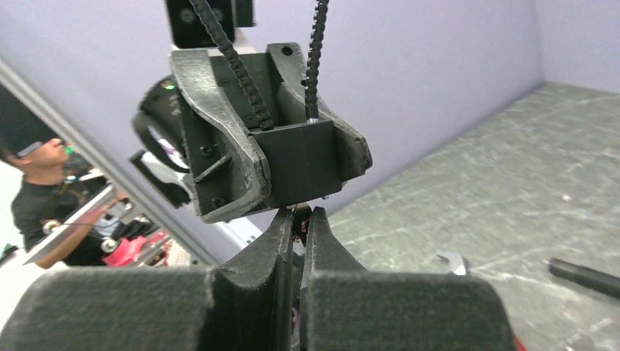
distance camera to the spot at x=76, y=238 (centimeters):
89.8
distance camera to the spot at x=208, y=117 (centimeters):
14.5
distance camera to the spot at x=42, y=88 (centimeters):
62.2
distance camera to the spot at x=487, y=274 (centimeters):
50.2
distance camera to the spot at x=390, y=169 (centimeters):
85.3
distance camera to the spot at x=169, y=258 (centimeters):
99.1
